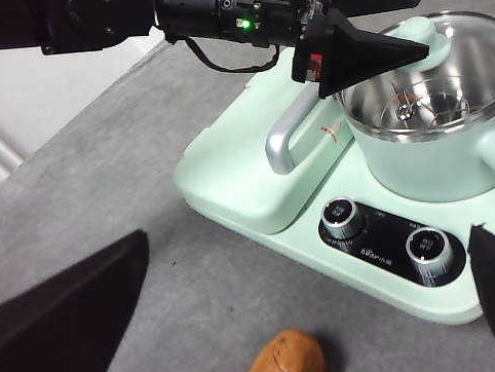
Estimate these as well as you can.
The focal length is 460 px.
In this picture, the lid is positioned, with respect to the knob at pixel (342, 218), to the right.
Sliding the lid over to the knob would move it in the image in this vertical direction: down.
